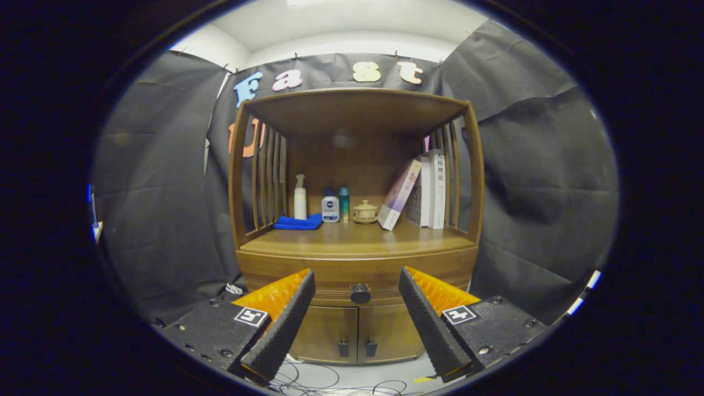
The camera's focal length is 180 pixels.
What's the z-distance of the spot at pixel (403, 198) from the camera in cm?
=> 49.9 cm
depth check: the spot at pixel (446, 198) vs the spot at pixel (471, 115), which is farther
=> the spot at pixel (446, 198)
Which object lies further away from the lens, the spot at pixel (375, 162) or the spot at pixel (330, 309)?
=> the spot at pixel (375, 162)
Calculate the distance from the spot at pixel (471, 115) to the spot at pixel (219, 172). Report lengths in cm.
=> 127.3 cm
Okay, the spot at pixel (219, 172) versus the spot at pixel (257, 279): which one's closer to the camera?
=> the spot at pixel (257, 279)
